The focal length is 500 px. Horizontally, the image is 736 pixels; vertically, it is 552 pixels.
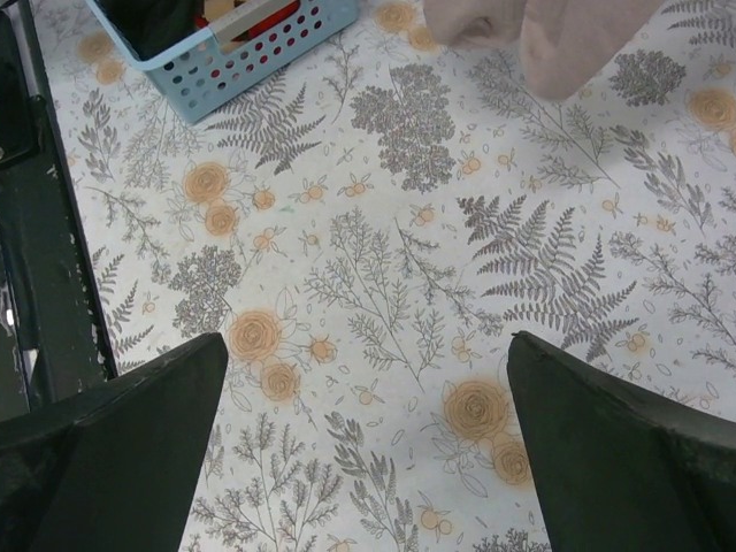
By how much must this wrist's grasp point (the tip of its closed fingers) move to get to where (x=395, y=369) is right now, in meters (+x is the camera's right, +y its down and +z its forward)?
(0.021, 0.048, 0.211)

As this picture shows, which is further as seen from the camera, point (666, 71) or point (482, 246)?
point (666, 71)

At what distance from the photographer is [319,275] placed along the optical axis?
1.284ft

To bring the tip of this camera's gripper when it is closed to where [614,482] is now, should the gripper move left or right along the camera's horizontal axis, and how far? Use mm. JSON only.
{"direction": "right", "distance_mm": 44}

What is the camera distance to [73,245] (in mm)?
423

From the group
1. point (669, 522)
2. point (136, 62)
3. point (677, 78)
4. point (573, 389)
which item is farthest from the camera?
point (677, 78)

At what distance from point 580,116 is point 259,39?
0.908 ft

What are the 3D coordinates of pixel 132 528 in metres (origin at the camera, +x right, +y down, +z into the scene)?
(-0.044, 0.047, 0.092)

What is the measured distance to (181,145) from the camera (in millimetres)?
450

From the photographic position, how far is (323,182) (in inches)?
16.55

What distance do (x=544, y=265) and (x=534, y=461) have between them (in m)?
0.269

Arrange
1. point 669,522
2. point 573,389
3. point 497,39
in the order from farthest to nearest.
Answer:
point 497,39, point 573,389, point 669,522

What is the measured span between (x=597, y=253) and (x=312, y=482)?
0.266m

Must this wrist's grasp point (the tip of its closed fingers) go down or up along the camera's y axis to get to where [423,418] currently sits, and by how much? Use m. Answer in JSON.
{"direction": "down", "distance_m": 0.079}

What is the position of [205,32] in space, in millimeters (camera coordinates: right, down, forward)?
(-124, -185, 379)

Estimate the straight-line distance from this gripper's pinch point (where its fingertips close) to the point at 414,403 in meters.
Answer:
0.215

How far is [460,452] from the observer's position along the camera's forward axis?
1.101 ft

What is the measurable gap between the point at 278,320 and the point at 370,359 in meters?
0.078

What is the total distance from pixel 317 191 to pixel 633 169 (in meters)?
0.254

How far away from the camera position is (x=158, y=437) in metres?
0.103

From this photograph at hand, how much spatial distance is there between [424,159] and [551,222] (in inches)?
4.51

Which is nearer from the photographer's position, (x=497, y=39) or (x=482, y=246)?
(x=497, y=39)

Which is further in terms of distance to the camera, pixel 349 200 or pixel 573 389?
pixel 349 200

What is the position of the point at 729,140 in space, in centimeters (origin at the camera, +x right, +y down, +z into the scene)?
(28.8, -10.8, 39.4)

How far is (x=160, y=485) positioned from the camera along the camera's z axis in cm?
10.4

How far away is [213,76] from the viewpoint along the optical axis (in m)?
0.421

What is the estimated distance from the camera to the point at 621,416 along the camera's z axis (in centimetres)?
8.3
